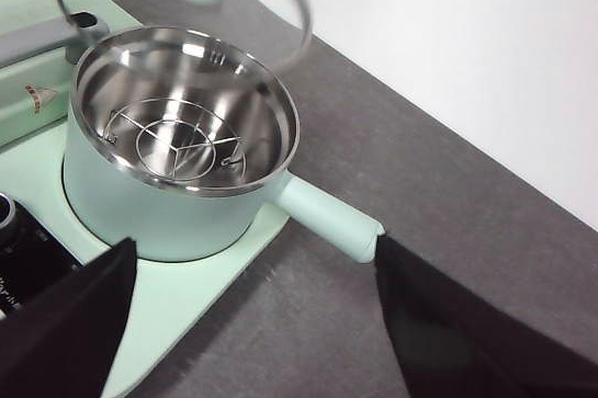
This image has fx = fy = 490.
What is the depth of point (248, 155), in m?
0.375
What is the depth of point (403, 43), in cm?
66.5
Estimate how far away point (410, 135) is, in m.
0.633
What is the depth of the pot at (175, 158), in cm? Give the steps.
Real span ≈ 15.4 cm
Opposite edges: (222, 249), (223, 42)
Apparent span = sqrt((223 - 222)^2 + (249 - 42)^2) = 207 px
Depth = focal length * real span / apparent span = 490 * 15.4 / 207 = 36.5 cm
